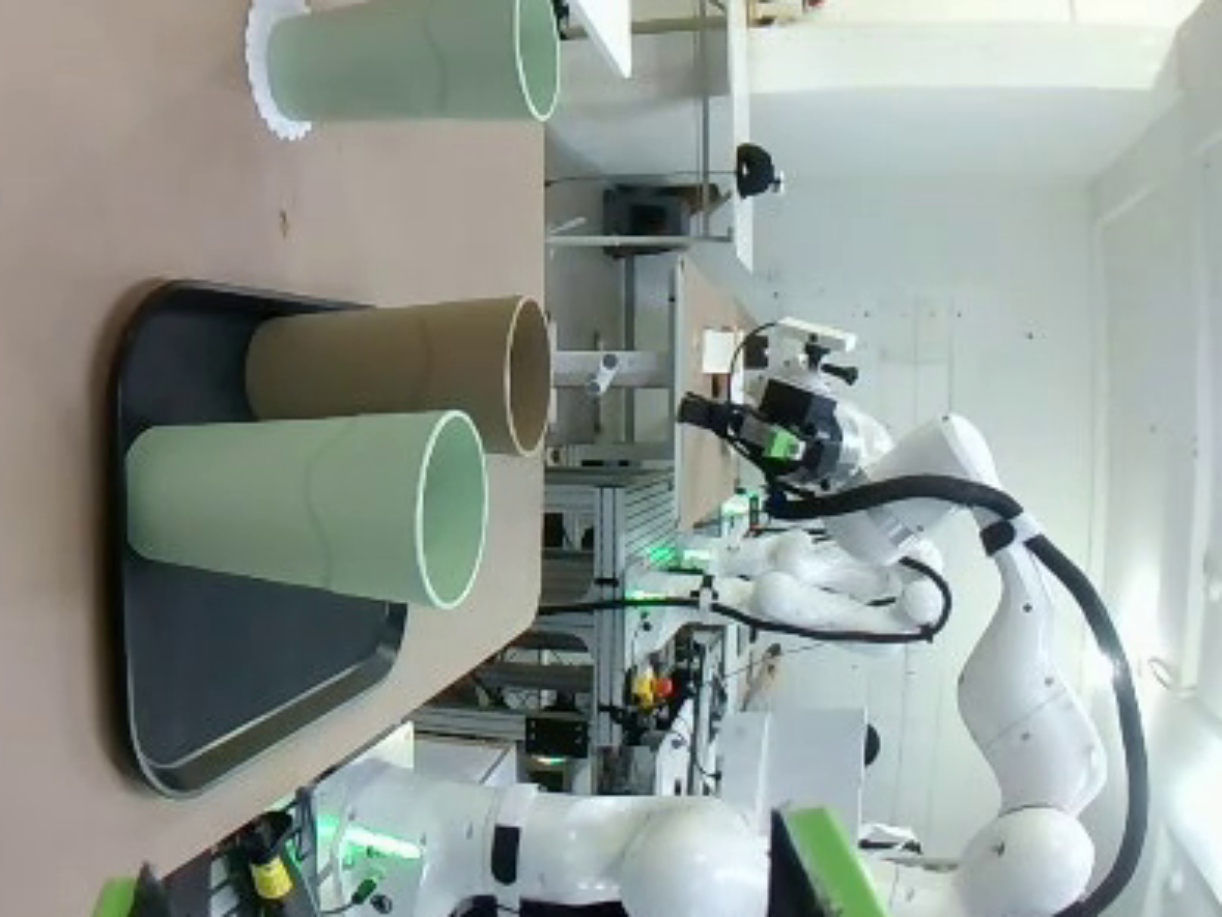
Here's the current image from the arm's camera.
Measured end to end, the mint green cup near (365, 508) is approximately 16.2 cm.
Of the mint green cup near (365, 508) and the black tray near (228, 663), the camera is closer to the mint green cup.
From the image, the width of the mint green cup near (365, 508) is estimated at 6.8 cm.
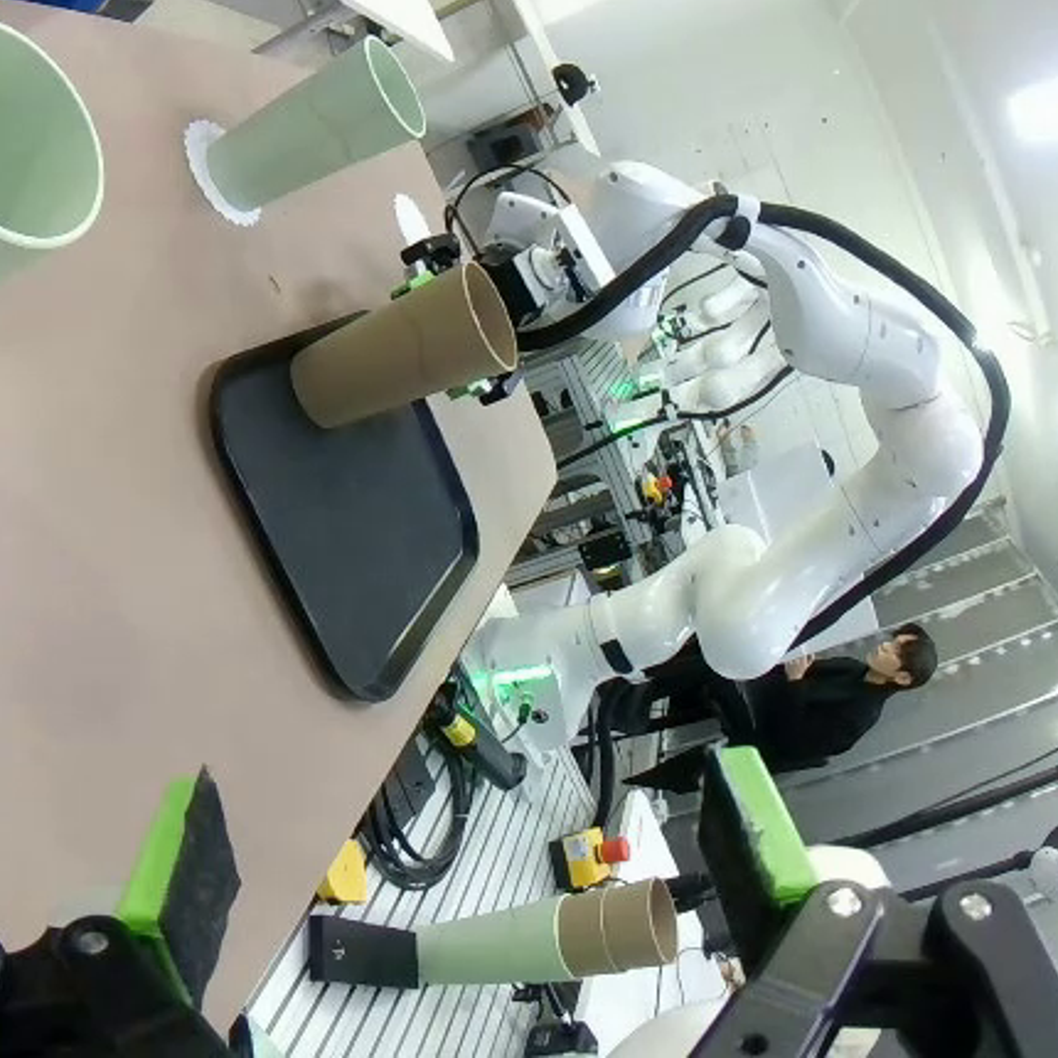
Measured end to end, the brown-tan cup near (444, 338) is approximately 16.4 cm.
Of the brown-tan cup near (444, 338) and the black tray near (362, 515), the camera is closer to the brown-tan cup.
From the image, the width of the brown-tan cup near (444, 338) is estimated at 7.0 cm.
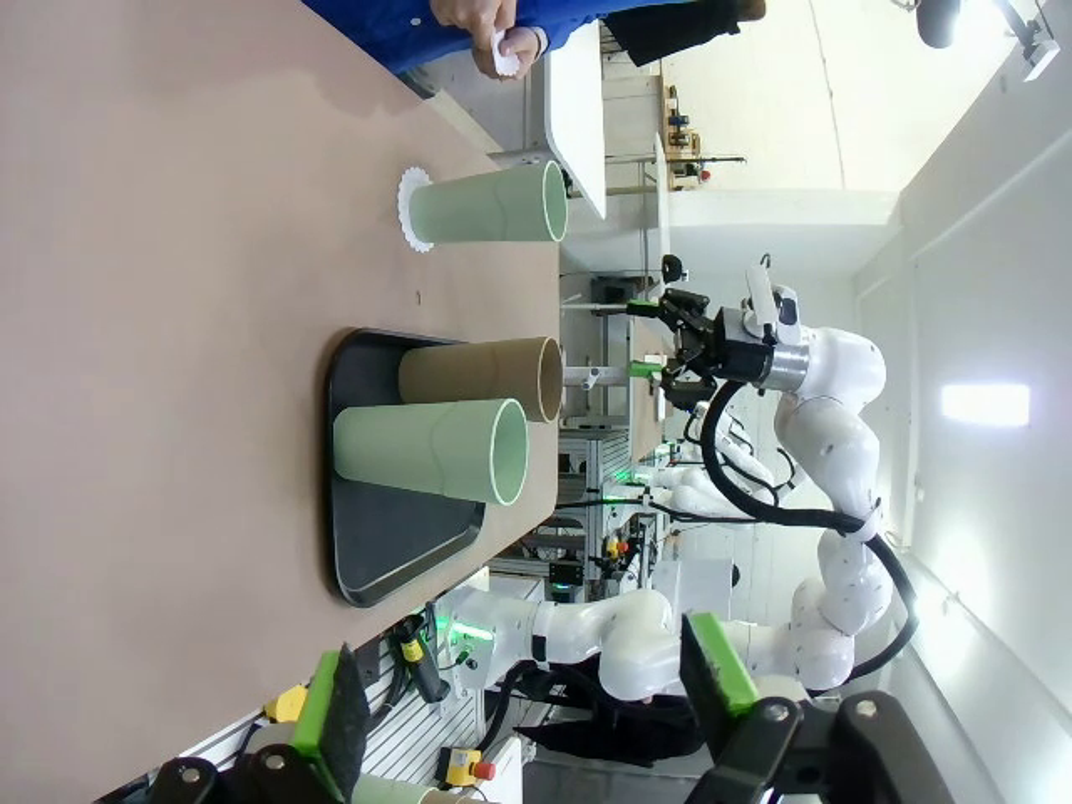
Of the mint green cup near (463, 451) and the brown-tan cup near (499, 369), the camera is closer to the mint green cup.
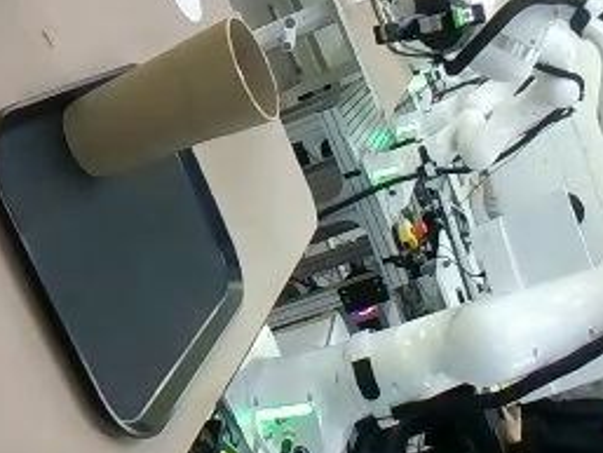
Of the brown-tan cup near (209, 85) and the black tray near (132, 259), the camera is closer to the brown-tan cup.
